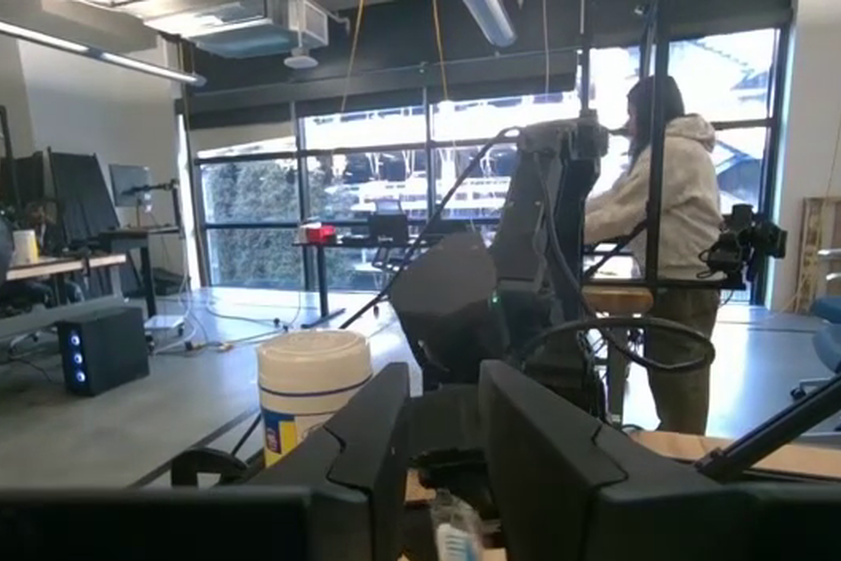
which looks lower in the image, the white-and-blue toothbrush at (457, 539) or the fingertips The white-and-blue toothbrush at (457, 539).
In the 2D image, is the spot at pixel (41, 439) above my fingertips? No.
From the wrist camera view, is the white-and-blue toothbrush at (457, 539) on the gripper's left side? No.
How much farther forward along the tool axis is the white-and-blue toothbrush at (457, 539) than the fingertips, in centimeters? 12.0 centimeters.
